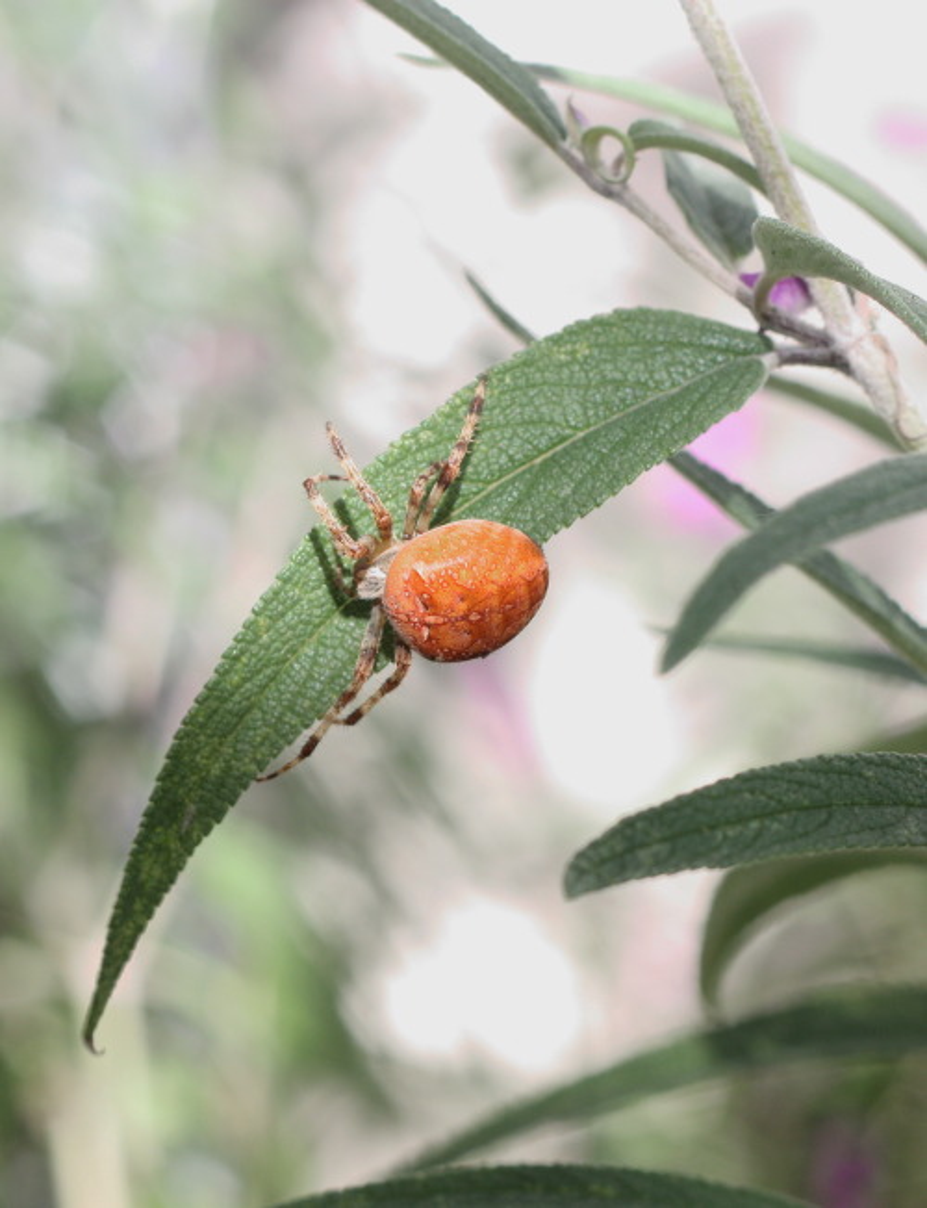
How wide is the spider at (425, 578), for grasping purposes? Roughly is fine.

23 mm

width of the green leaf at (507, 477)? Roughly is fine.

16 mm

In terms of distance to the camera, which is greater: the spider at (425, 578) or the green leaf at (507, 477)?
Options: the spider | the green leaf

the spider

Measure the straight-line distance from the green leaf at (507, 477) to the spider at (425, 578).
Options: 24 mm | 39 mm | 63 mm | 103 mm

39 mm

